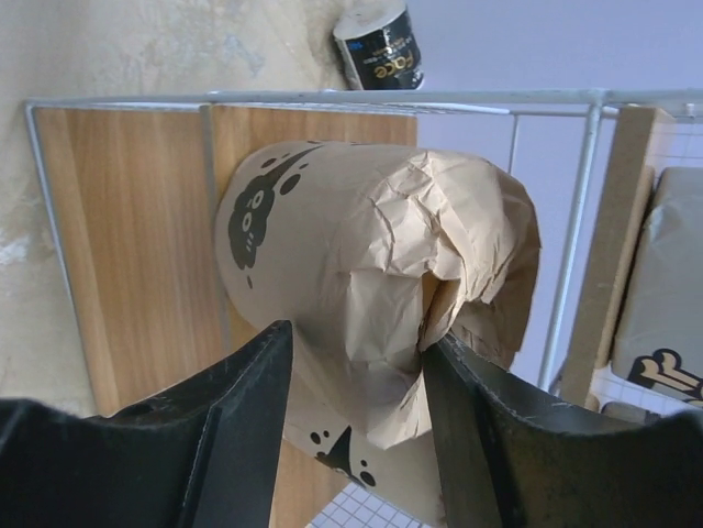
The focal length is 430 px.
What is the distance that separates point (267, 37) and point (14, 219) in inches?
12.74

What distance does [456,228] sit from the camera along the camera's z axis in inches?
4.83

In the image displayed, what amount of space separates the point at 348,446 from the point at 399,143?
0.21 metres

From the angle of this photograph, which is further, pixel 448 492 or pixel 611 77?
pixel 611 77

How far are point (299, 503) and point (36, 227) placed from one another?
1.013ft

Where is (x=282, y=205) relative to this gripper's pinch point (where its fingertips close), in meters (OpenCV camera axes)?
(-0.027, -0.042, 0.008)

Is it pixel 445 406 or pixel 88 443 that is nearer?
pixel 88 443

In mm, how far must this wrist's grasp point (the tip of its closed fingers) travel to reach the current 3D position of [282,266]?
32

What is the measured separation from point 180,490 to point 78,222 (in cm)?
38.6

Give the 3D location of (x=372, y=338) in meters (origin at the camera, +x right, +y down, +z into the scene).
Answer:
(0.004, 0.019, 0.123)

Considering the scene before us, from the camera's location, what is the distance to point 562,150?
55.0cm

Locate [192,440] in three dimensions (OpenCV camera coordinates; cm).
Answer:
(-2.4, 2.5, 6.2)

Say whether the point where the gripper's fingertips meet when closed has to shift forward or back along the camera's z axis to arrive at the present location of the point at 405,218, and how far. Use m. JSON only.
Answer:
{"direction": "back", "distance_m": 0.031}

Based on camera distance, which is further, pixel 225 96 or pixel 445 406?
pixel 225 96

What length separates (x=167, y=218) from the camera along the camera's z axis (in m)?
0.43

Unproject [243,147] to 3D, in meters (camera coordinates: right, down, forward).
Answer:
(-0.058, -0.061, 0.213)

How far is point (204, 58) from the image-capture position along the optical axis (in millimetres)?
442

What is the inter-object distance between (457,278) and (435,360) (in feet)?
0.08

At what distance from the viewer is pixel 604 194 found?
0.381 feet

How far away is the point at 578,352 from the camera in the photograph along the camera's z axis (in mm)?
131

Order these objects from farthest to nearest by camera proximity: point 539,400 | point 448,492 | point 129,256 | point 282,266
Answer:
point 129,256 > point 282,266 > point 448,492 > point 539,400

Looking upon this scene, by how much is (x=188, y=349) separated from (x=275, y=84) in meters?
0.33

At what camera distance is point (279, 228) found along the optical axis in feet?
0.51

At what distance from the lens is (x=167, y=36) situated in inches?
16.07

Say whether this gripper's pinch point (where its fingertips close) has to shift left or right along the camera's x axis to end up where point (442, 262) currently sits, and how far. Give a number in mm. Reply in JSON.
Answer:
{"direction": "right", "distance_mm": 24}

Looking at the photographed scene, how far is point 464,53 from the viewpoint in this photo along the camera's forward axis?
620 millimetres

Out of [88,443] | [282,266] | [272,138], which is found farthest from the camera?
[272,138]
